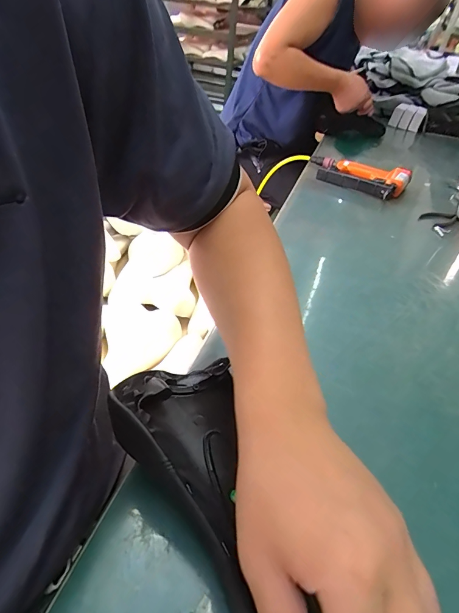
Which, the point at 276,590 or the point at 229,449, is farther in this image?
the point at 229,449

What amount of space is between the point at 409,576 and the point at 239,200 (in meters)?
0.277

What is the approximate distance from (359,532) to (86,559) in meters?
0.205

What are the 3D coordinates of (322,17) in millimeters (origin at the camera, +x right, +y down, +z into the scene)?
(251, -780, 990)

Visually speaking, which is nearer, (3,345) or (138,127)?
(3,345)

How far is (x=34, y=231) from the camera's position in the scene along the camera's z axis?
0.186m

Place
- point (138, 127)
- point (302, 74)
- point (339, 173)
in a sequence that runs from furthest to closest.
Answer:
point (302, 74)
point (339, 173)
point (138, 127)

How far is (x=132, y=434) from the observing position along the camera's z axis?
275 millimetres

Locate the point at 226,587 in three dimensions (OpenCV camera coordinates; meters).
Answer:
(-0.002, 0.184, 0.240)

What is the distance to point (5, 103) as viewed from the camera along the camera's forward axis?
0.519 ft

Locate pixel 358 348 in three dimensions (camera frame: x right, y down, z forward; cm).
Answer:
(16.4, 5.4, 46.4)

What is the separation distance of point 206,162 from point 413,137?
1.372m

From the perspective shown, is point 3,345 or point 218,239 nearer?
point 3,345

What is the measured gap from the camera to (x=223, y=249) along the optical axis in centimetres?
30.3

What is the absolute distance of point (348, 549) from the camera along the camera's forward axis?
0.163m

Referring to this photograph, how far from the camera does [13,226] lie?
17.7 cm

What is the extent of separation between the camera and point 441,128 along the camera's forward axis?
4.459 ft

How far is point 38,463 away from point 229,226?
22.1cm

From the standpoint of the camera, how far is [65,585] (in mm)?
252

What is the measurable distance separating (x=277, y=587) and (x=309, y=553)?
3.3 centimetres

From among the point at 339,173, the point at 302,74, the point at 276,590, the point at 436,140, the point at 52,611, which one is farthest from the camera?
the point at 436,140

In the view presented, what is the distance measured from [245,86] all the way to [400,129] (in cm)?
64.6

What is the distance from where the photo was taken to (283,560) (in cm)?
17.5
